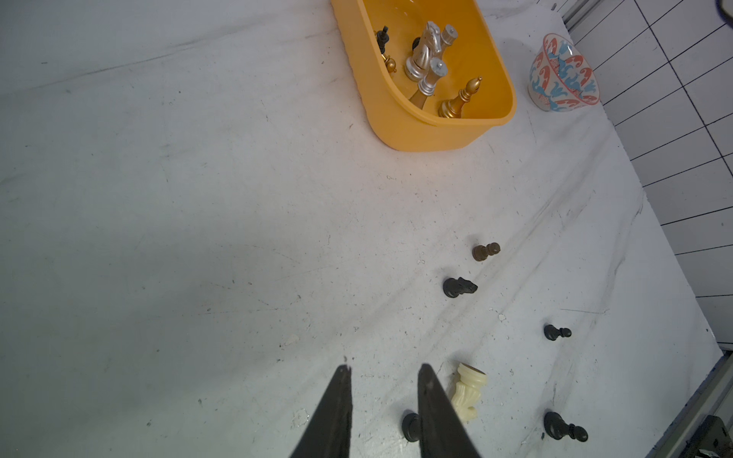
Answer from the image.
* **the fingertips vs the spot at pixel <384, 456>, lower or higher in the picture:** higher
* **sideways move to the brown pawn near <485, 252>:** 0.11 m to the right
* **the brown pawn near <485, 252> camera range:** 0.26 m
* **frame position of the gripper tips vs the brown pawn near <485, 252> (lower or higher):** lower
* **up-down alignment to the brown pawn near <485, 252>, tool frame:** 0.05 m down
